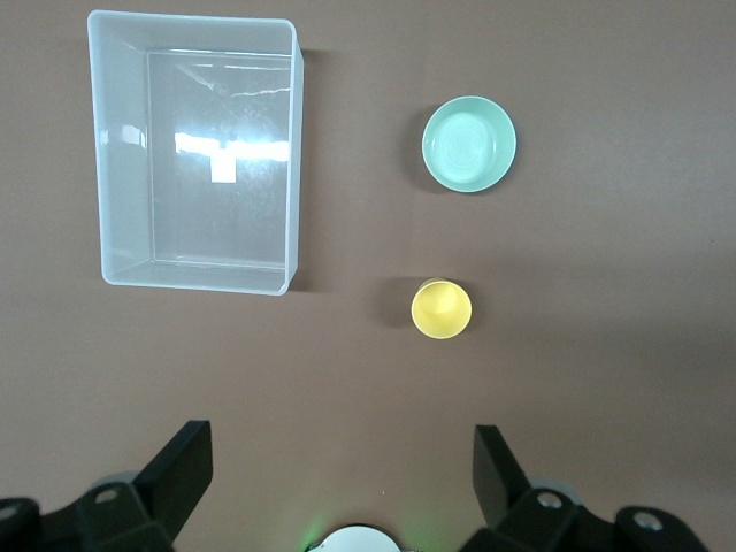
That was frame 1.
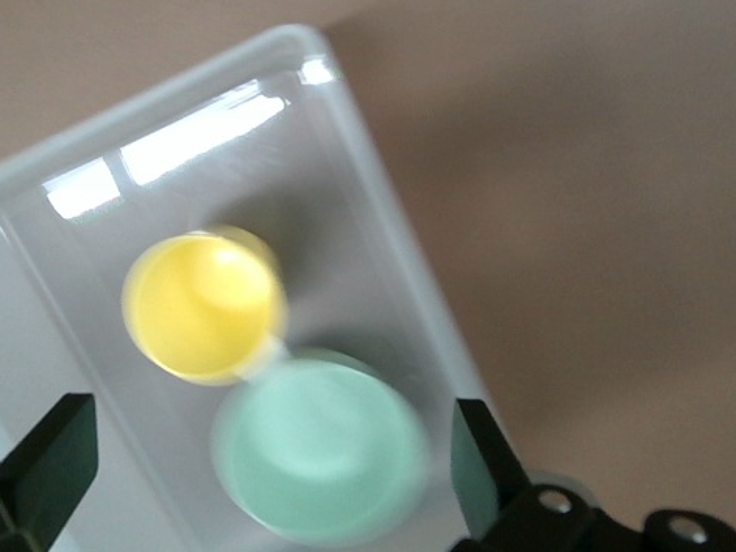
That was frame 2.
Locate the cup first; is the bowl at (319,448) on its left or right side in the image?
Right
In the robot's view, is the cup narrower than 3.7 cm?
No
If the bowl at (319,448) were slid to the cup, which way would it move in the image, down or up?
Up
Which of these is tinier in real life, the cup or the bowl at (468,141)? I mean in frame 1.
The cup
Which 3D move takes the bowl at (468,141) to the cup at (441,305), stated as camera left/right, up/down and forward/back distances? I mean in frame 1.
Left by 3.3 cm, down by 22.7 cm, forward by 3.4 cm
